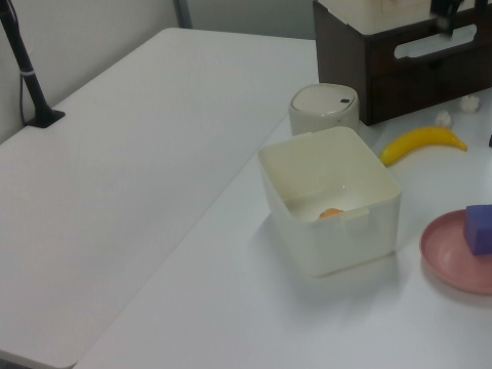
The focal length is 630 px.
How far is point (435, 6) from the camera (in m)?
0.957
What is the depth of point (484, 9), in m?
1.036
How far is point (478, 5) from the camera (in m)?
1.041
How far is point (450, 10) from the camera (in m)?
0.959
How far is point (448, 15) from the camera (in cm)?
97.0
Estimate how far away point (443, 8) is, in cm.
94.2
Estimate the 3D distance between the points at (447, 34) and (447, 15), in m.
0.037
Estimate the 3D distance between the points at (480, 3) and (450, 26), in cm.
9.4
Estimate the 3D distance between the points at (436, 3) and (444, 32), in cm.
5.4
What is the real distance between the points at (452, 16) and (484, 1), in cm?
9.2
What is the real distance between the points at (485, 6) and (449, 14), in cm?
10.5
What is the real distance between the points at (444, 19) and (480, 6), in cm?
10.0
